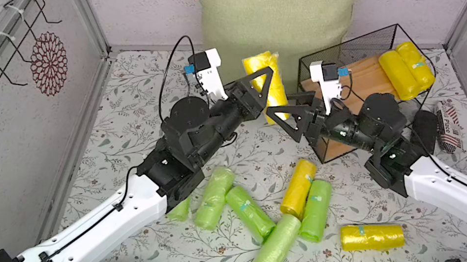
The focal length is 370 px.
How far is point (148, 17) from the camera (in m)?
1.182
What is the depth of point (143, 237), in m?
0.849
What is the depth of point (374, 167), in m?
0.609
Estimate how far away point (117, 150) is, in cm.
99.5
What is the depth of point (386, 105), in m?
0.582
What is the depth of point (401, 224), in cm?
86.7
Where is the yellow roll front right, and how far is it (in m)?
(359, 237), 0.808 m
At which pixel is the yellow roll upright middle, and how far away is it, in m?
(301, 174), 0.909 m
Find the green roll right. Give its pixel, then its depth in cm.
(317, 201), 86.4 cm
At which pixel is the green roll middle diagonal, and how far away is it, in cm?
(245, 208), 84.2 cm
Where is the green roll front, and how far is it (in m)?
(273, 254), 0.796 m
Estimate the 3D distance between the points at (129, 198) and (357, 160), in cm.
64.5
